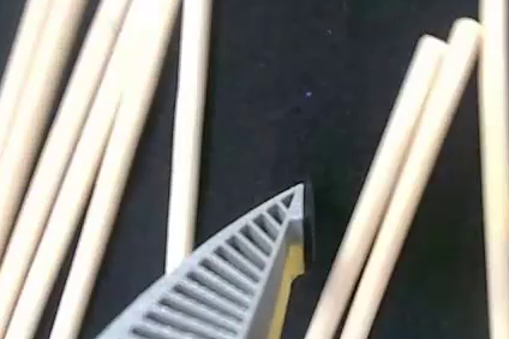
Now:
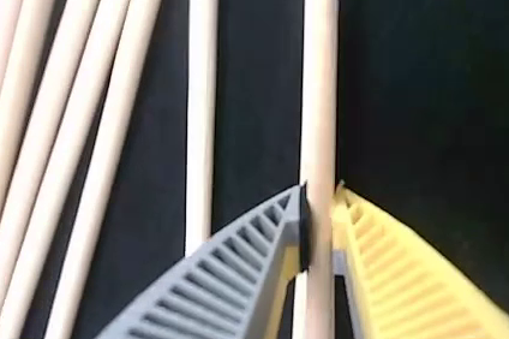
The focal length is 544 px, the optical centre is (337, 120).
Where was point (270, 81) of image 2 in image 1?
[254, 179]
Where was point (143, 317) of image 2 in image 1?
on the gripper
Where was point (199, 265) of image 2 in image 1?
on the gripper
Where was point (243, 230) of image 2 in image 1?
on the gripper
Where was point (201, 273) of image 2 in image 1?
on the gripper
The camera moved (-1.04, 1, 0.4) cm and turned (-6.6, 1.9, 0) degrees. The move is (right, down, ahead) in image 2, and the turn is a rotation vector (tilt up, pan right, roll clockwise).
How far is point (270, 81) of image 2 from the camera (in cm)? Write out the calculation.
Same point in image 1: (254, 179)
Lens distortion: small
Without the rotation = (254, 179) rotated by (6.6, -1.9, 0) degrees = (236, 116)
Shift in y = 116 - 81 = 35 px
Pixels from centre = 116 - 120 = -4 px
Depth = (focal length · move down - pixels from centre · move ahead) / shift = (544 · 1 - (-4) · 0.4) / 35 = (544 - (-1.6)) / 35 = 545.6 / 35 = 15.6 cm
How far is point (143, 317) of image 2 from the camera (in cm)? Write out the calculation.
Same point in image 1: it moves with the camera, so can't triangulate
Depth by eye ≈ 9.1 cm
